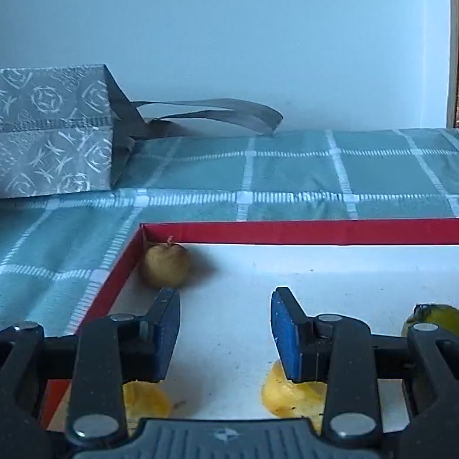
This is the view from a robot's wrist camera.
Operator: Which way should the patterned grey gift bag at pixel 14,135 be pushed to move it toward the middle of the photo, left or right?
Robot: right
Operator: Suppose the robot wants the red-rimmed tray at pixel 348,230 dead centre in its view. Should it rotate the camera left or right?
Robot: right
